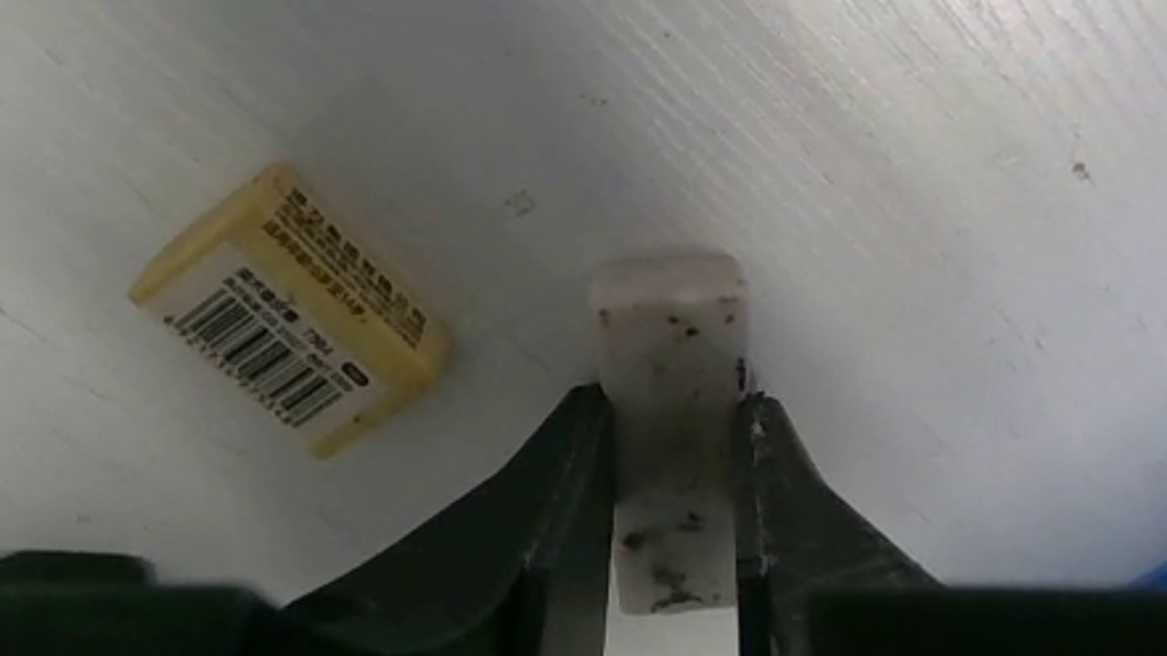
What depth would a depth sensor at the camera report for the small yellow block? Approximately 4.9 inches.
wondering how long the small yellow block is Approximately 1.3 inches.
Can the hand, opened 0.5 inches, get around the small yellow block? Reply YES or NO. NO.
